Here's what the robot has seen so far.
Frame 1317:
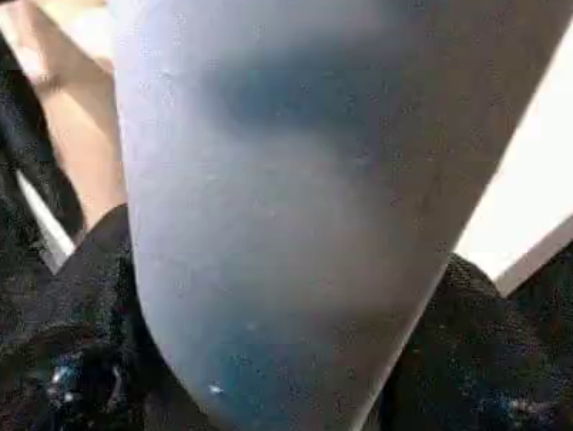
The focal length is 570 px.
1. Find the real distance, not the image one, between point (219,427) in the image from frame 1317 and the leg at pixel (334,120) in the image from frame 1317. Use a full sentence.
The estimated distance from the leg at pixel (334,120) in the image from frame 1317 to point (219,427) in the image from frame 1317 is 0.046 meters.
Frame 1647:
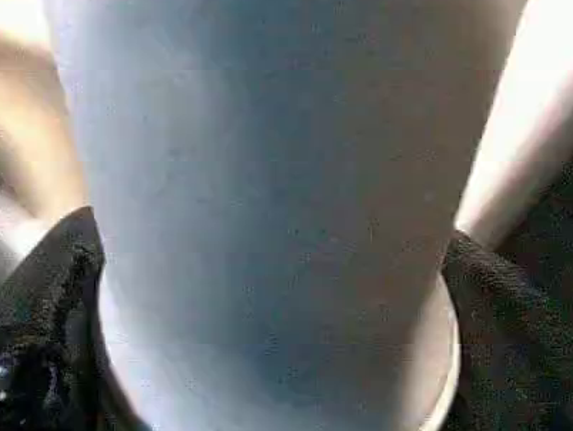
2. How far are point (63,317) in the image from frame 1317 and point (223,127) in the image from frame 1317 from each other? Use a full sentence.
From point (63,317) in the image from frame 1317 to point (223,127) in the image from frame 1317 it is 0.034 meters.
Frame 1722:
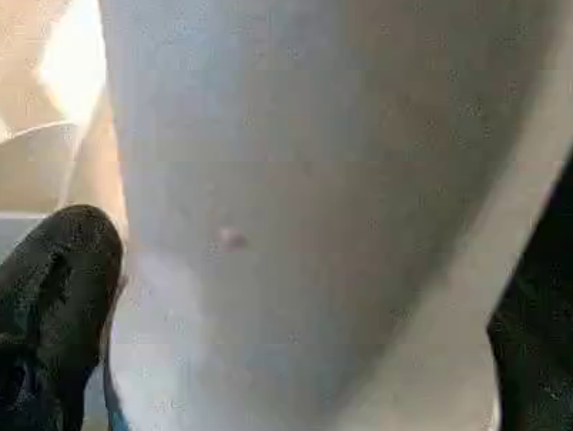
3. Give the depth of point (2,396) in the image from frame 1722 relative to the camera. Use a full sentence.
The distance between the lens and point (2,396) in the image from frame 1722 is 0.057 meters.
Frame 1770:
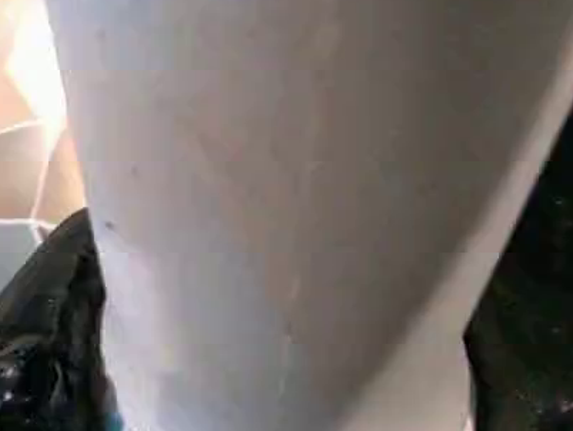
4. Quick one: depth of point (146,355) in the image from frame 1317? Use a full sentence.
From where the picture was taken, point (146,355) in the image from frame 1317 is about 0.071 meters away.
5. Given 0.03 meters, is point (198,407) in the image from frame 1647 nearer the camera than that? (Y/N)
N
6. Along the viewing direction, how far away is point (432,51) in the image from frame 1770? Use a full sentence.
Point (432,51) in the image from frame 1770 appears at a camera distance of 0.043 meters.
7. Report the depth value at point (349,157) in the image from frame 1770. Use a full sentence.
Point (349,157) in the image from frame 1770 has a depth from the camera of 0.047 meters.
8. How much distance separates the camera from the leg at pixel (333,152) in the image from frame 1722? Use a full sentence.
The camera is separated from the leg at pixel (333,152) in the image from frame 1722 by 0.046 meters.
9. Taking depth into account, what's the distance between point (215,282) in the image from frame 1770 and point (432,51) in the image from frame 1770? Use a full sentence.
Measured point to point, point (215,282) in the image from frame 1770 and point (432,51) in the image from frame 1770 are 0.028 meters apart.
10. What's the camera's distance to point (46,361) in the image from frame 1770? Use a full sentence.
Relative to the camera, point (46,361) in the image from frame 1770 sits at a depth of 0.064 meters.
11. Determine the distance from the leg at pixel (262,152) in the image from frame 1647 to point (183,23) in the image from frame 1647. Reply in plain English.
Straight-line distance, the leg at pixel (262,152) in the image from frame 1647 to point (183,23) in the image from frame 1647: 0.012 meters.
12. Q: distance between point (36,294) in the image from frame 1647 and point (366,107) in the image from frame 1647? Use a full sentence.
A string stretched from point (36,294) in the image from frame 1647 to point (366,107) in the image from frame 1647 would measure 0.048 meters.
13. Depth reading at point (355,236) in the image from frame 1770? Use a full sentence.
The range from the camera to point (355,236) in the image from frame 1770 is 0.052 meters.
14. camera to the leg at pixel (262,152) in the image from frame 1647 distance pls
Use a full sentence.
The camera sees the leg at pixel (262,152) in the image from frame 1647 at a depth of 0.046 meters.
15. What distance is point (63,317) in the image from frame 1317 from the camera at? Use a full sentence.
Measured from the camera, point (63,317) in the image from frame 1317 is 0.065 meters away.
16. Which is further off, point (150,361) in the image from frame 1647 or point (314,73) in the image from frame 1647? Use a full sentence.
Looking at point (150,361) in the image from frame 1647 and point (314,73) in the image from frame 1647, the one further back is point (150,361) in the image from frame 1647.
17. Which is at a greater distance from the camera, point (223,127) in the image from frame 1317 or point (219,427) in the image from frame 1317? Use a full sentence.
Between point (223,127) in the image from frame 1317 and point (219,427) in the image from frame 1317, the more distant from the lens is point (219,427) in the image from frame 1317.
